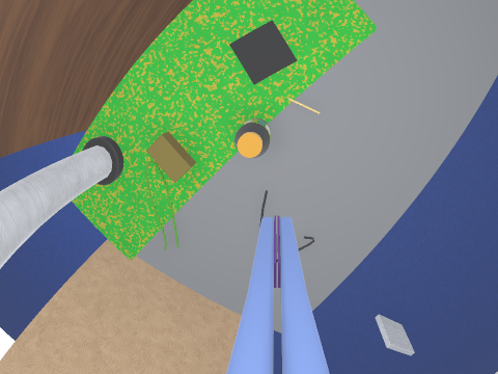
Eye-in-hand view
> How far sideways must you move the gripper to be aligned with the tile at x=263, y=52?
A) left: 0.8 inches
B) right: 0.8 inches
A
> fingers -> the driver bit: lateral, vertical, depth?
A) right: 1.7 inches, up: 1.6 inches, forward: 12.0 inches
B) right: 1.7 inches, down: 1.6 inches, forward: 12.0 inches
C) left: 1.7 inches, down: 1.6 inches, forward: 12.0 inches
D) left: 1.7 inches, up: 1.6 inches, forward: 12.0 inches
A
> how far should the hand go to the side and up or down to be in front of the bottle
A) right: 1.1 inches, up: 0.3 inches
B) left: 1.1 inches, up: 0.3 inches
B
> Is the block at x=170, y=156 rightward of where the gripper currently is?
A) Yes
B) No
B
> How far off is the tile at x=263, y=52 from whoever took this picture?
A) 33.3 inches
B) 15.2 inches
B
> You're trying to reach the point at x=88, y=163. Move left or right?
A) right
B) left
B
